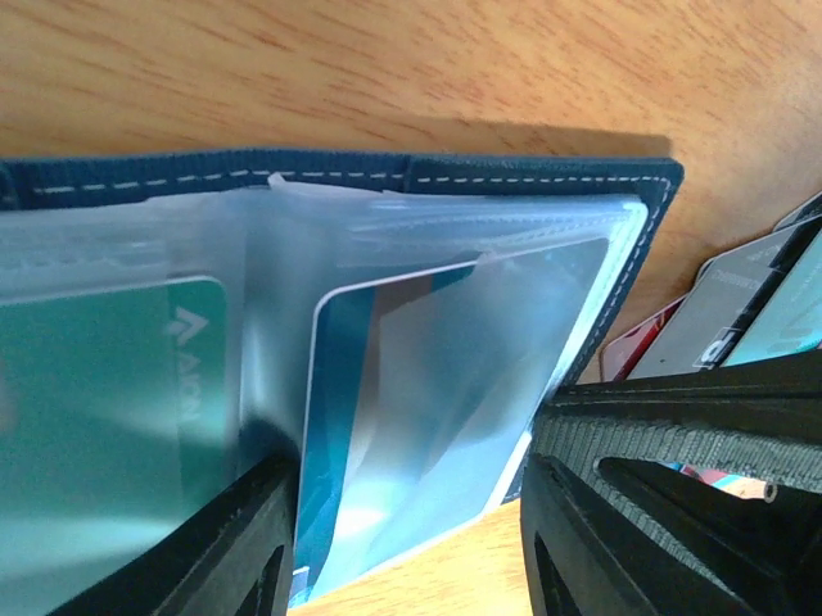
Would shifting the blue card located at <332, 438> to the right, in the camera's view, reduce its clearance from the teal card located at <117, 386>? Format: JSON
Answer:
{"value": "no"}
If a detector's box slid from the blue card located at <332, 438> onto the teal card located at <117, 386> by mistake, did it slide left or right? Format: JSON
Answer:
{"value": "left"}
